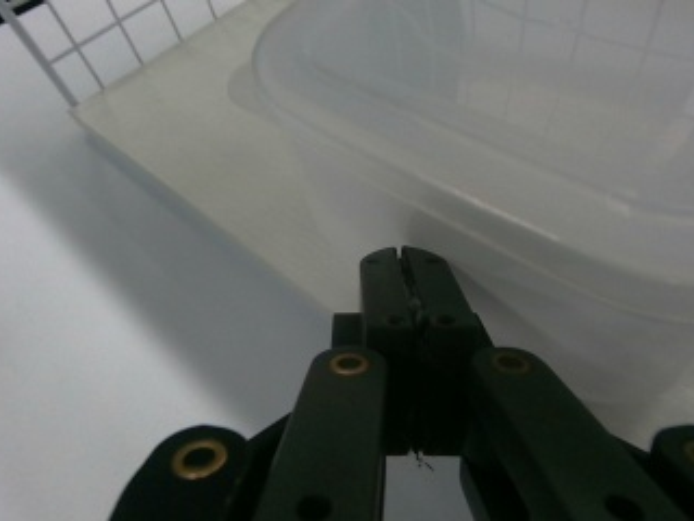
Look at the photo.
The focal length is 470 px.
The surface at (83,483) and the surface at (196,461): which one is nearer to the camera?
The surface at (196,461).
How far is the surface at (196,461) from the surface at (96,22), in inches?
13.4 inches.
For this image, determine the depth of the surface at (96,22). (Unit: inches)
12.2 inches.
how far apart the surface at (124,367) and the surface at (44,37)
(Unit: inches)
10.3 inches.
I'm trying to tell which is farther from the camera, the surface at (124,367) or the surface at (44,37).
The surface at (44,37).
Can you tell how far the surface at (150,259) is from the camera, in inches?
7.4 inches.
